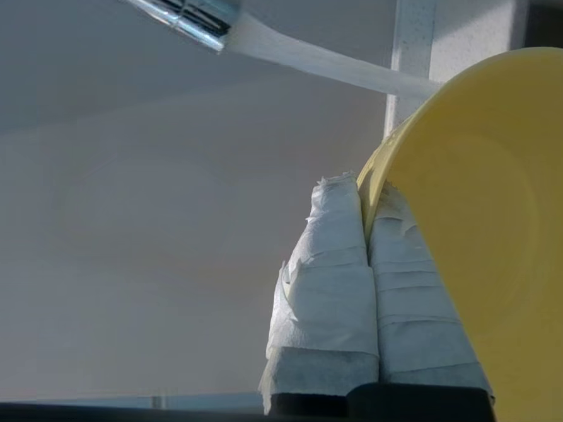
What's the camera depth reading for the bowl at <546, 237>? 178 mm.
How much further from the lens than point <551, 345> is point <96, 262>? 329 mm.
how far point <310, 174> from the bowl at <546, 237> 341 mm.
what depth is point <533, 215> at 178 mm.
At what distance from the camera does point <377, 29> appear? 486 mm.
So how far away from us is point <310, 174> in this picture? 503 mm.
